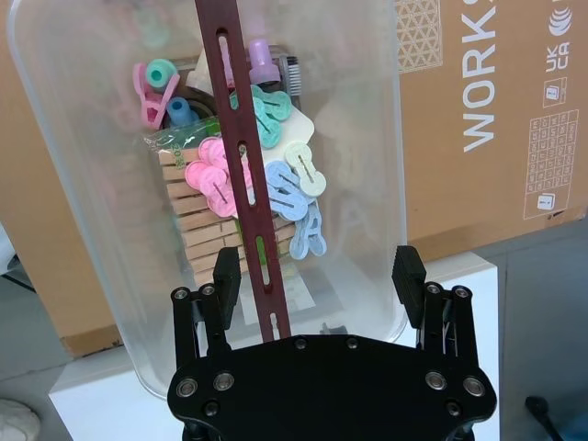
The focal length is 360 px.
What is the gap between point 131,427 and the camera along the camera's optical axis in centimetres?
38.7

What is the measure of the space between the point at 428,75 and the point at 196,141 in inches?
9.44

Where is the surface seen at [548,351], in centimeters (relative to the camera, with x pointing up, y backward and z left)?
(-45.7, -125.1, -90.1)

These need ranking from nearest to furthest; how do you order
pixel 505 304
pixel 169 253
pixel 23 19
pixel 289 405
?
pixel 289 405 → pixel 23 19 → pixel 169 253 → pixel 505 304

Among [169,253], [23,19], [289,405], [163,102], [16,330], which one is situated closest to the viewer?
[289,405]

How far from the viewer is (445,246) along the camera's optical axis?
0.435 m

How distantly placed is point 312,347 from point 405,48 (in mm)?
328

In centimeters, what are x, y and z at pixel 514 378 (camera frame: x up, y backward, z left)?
(-56.1, -126.7, -78.8)

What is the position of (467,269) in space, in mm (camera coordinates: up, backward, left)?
(-56, -416, -203)

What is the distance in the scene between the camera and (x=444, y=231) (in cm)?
42.8

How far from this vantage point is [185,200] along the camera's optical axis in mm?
319

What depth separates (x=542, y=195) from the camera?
436mm

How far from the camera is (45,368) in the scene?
0.903m

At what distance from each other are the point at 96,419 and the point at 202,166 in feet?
0.966

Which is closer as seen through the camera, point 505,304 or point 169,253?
point 169,253

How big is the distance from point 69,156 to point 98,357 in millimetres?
289

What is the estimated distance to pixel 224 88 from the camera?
0.550 ft

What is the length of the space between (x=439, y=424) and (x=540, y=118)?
1.392ft

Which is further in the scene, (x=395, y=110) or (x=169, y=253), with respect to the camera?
(x=169, y=253)

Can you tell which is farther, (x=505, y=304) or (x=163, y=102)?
(x=505, y=304)

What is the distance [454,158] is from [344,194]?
0.436ft

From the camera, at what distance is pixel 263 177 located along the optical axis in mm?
185

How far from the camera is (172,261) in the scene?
14.69 inches
